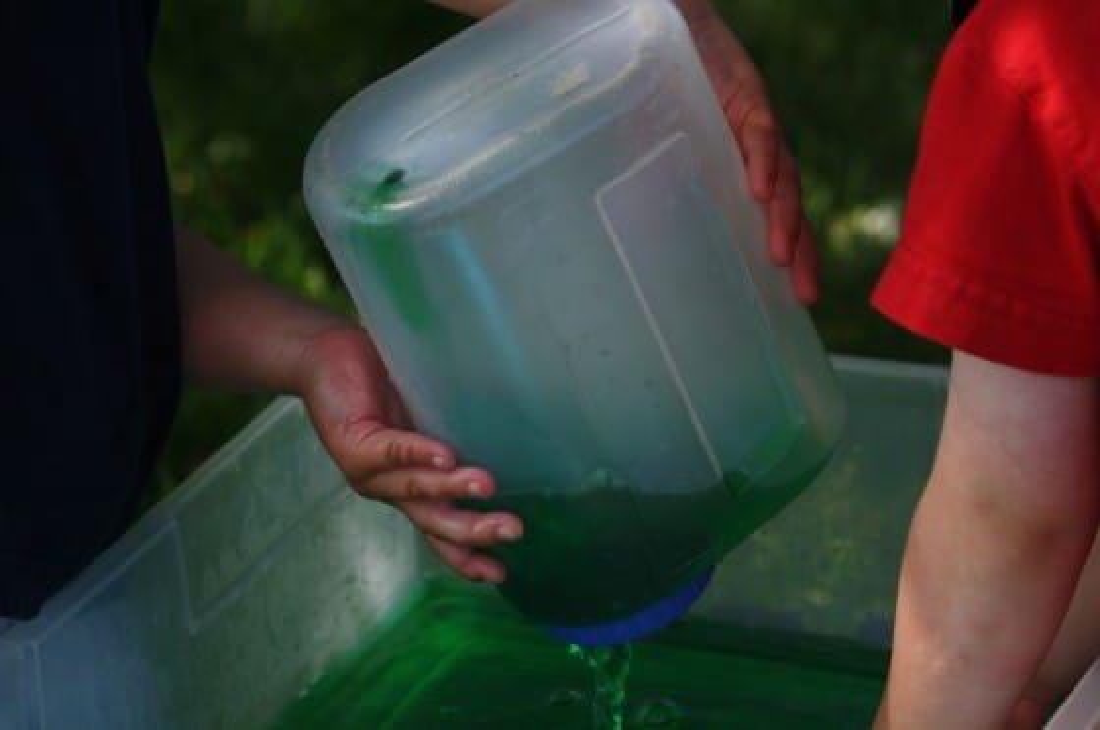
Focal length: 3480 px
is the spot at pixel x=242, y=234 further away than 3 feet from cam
Yes
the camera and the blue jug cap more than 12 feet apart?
No
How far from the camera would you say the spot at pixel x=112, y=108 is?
That's 5.7 feet.
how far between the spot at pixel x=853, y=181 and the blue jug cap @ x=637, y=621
2.8 feet or so.
